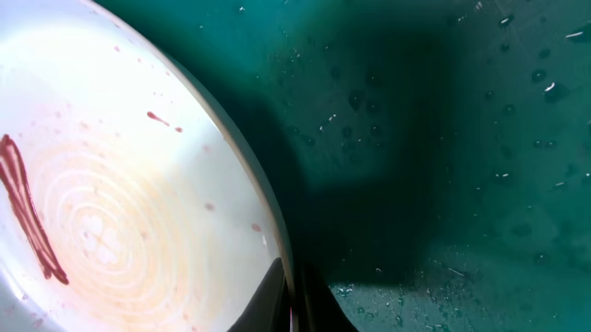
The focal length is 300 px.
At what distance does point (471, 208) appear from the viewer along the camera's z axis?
0.080 m

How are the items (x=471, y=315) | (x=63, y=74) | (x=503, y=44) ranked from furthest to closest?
(x=63, y=74) → (x=471, y=315) → (x=503, y=44)

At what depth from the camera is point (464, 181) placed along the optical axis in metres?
0.079

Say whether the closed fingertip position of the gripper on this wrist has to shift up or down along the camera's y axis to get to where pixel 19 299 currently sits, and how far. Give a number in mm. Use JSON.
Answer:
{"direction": "down", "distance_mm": 38}

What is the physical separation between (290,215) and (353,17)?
6.1cm

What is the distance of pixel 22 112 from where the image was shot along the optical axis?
0.124 m

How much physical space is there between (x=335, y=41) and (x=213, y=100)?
0.041m

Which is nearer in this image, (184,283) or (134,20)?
(134,20)

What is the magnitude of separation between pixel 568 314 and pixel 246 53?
114 millimetres

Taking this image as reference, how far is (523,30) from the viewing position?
65 mm

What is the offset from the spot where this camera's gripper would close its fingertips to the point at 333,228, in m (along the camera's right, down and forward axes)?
(0.013, -0.015, 0.001)

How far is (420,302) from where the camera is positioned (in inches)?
3.68

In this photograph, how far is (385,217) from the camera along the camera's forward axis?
0.292 feet

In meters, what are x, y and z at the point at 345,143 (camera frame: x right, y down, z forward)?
(0.015, -0.006, 0.086)

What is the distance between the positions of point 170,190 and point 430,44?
92 mm

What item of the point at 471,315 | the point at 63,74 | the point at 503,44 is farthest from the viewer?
the point at 63,74

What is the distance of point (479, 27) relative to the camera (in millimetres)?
67

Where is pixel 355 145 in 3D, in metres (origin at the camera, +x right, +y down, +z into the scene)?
(0.018, -0.006, 0.085)

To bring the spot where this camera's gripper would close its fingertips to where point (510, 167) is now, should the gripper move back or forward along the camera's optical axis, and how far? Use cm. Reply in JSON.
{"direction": "back", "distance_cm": 2.1}

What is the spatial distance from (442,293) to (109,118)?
126mm

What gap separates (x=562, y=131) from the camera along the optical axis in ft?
0.224

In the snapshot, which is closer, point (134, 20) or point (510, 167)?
point (510, 167)

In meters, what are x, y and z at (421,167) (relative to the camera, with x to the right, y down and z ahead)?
(0.035, 0.001, 0.081)

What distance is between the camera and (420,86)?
0.249 feet

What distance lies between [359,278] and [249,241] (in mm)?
38

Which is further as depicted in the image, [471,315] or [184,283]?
[184,283]

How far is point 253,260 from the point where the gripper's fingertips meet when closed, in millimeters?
16
